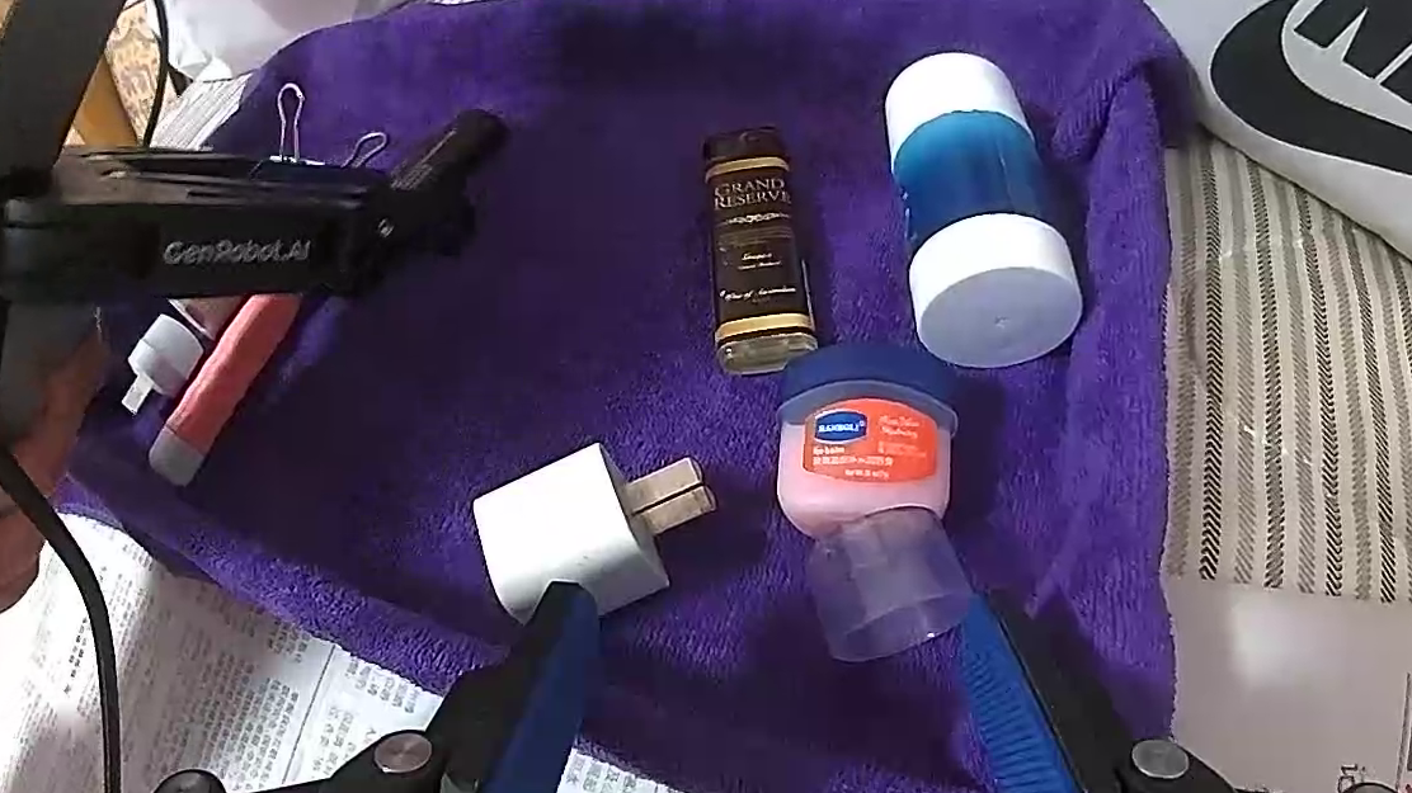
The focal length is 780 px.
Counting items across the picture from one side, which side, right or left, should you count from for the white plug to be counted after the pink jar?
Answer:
Right
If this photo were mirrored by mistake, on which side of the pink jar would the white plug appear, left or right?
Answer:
Right
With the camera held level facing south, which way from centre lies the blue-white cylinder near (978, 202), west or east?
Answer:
West
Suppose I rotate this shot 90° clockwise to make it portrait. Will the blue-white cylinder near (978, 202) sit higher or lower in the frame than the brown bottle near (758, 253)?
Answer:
Lower
